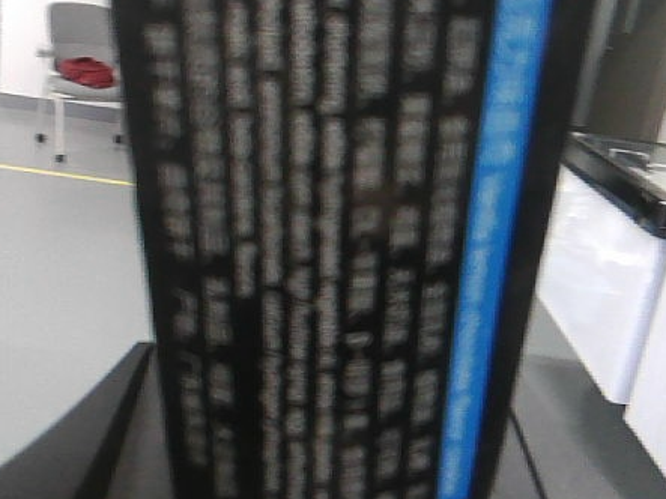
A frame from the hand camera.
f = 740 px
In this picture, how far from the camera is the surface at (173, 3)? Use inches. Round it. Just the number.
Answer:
2
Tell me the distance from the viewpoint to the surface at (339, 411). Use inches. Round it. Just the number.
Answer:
3
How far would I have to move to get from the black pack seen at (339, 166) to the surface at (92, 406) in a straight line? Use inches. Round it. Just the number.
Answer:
2
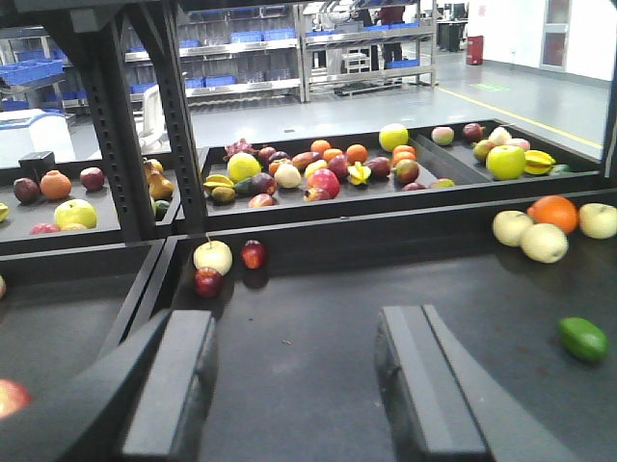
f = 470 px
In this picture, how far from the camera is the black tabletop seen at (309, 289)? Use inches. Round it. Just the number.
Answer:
38
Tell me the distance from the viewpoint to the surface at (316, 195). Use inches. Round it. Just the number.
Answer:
50
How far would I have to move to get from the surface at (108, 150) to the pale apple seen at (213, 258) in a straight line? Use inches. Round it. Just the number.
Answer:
12
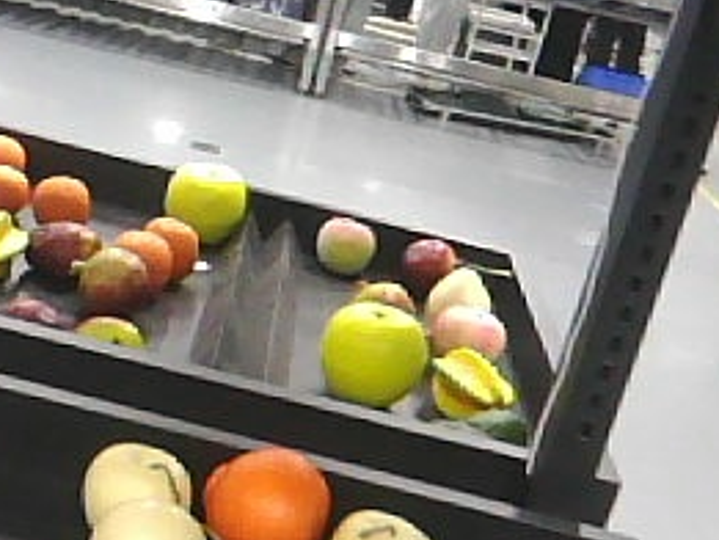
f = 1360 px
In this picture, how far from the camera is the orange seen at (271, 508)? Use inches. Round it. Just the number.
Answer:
39
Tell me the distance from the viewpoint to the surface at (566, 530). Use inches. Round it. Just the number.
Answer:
43
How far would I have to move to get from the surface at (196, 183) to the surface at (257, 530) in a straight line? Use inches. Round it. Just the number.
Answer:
32
